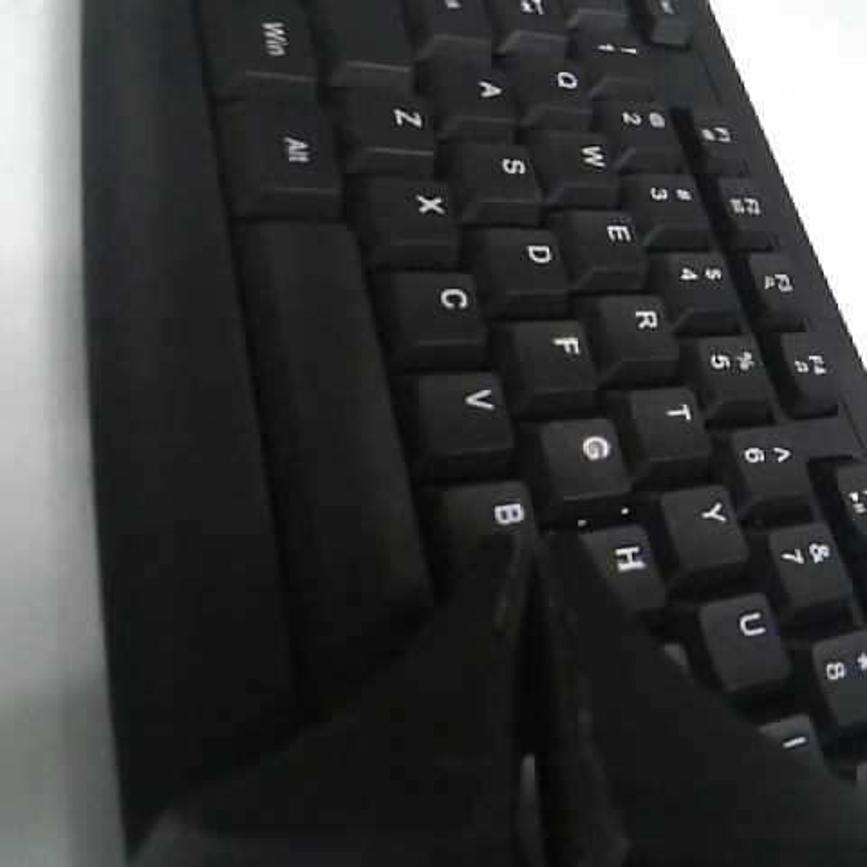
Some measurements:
**Question:** For the hand to aim right at the key at (280, 170), up or down according to its camera?
**Answer:** up

**Question:** In the camera on the hand, the keyboard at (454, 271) is how much up or down from the gripper center line? Give it in millimetres. No need to be exact. Just the number. Use signs: + is down.
**Answer:** -40

**Question:** Measured only along the gripper's pointing direction, how far away from the fingertips is the keyboard? Give it in millimetres. No need to be exact. Just the number.
**Answer:** 51

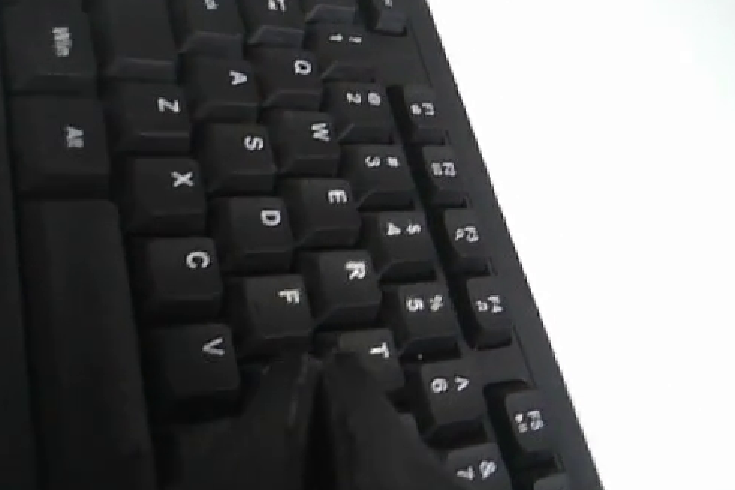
**Question:** For the hand to aim right at the key at (60, 150), up or down according to its camera?
**Answer:** up

**Question:** In the camera on the hand, the keyboard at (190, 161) is how much up or down from the gripper center line? Give it in millimetres. No need to be exact. Just the number. Count down as positive.
**Answer:** -33

**Question:** Measured only along the gripper's pointing direction, how far away from the fingertips is the keyboard? Give it in millimetres. No need to be exact. Just the number.
**Answer:** 57

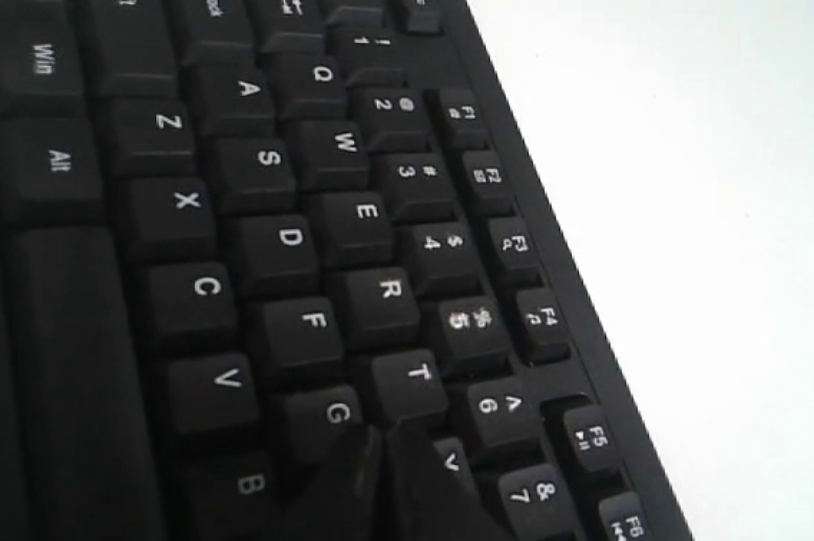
**Question:** For the hand to aim right at the key at (48, 178), up or down according to its camera?
**Answer:** up

**Question:** In the camera on the hand, the keyboard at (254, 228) is how much up or down from the gripper center line? Give it in millimetres. No need to be exact. Just the number. Positive means down.
**Answer:** -41

**Question:** Measured only along the gripper's pointing direction, how far away from the fingertips is the key at (48, 178)? Give it in millimetres. No need to be exact. Just the number.
**Answer:** 30

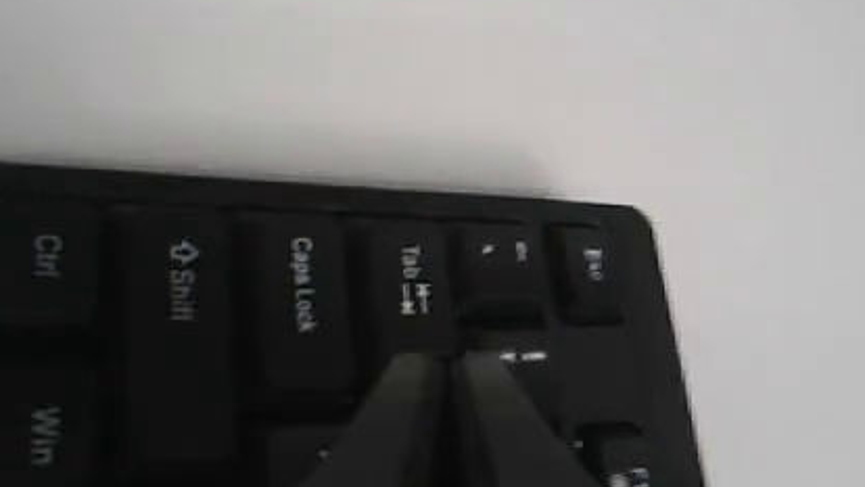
**Question:** For the hand to aim right at the key at (30, 251), up or down according to its camera?
**Answer:** up

**Question:** In the camera on the hand, the keyboard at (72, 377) is how much up or down from the gripper center line? Give it in millimetres. No need to be exact. Just the number. Positive means down.
**Answer:** -1

**Question:** Measured only along the gripper's pointing direction, how far away from the fingertips is the key at (30, 251)? Give it in millimetres. No need to be exact. Just the number.
**Answer:** 33

